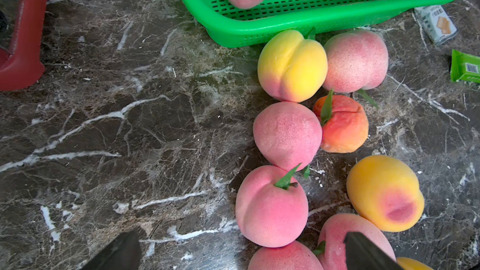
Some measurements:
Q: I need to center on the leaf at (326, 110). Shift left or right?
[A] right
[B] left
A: A
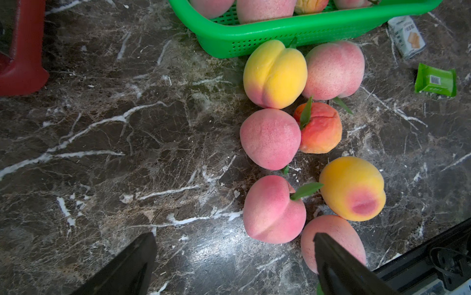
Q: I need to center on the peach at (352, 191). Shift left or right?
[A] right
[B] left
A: A
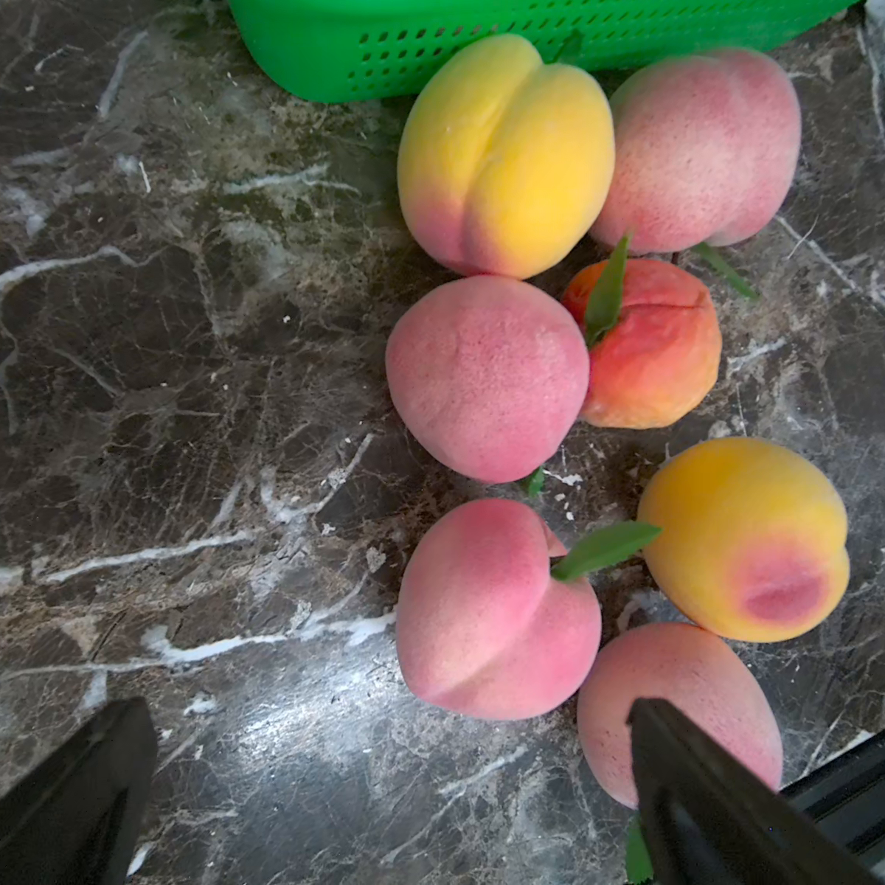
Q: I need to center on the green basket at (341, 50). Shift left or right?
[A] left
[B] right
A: A
